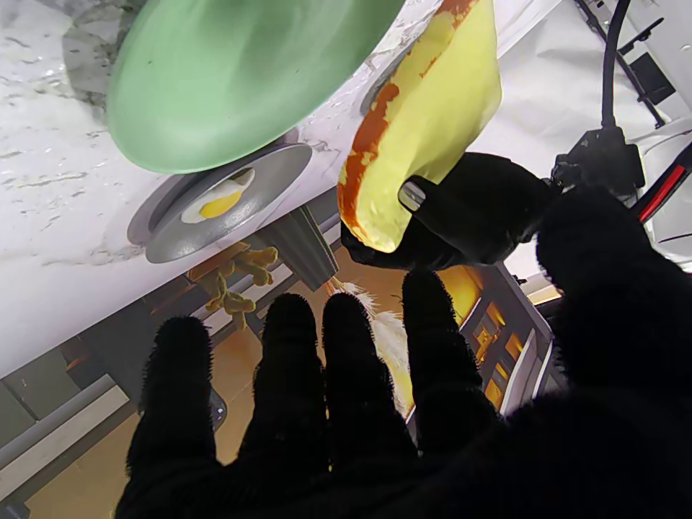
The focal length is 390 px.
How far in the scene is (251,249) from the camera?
0.707 m

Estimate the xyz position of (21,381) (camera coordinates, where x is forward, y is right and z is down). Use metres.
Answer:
(0.453, -0.368, 0.138)

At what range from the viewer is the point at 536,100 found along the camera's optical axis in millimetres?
1754

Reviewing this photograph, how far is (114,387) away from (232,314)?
0.634 ft

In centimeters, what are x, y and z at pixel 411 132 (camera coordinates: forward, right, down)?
(20.0, 3.4, -6.5)

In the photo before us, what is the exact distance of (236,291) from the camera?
0.665 meters

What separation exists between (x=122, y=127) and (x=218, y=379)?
51.3cm

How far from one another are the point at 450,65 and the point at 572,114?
6.237 ft

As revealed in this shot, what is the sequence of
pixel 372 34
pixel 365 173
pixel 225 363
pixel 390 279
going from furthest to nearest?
pixel 390 279 > pixel 225 363 > pixel 372 34 > pixel 365 173

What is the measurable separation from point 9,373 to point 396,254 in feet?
1.522

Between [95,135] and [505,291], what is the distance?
4.290ft

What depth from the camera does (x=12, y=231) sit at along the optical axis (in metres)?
0.213

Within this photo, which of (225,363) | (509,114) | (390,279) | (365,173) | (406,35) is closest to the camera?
(365,173)

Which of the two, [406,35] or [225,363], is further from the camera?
[225,363]

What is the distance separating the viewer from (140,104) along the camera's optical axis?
0.541 ft

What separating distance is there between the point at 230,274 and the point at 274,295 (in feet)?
0.294

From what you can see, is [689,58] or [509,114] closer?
[509,114]

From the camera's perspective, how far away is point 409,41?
35.2cm

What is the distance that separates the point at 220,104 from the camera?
218 mm

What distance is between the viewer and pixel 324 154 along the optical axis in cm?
51.8

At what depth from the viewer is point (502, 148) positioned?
6.023 ft

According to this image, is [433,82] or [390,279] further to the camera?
[390,279]

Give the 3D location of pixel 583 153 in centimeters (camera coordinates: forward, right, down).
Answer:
(22.6, 14.0, -6.3)
